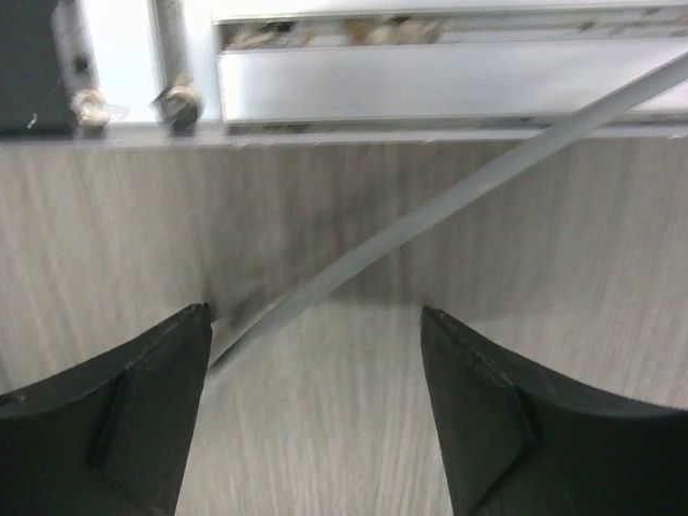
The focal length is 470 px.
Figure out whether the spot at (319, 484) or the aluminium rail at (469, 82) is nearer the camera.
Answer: aluminium rail at (469, 82)
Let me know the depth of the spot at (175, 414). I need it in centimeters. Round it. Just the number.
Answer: 11
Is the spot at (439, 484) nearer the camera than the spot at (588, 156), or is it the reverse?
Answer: spot at (588, 156)
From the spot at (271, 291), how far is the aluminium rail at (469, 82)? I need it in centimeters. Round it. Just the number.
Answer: 9
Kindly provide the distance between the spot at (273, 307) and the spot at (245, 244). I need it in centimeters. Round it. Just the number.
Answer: 2
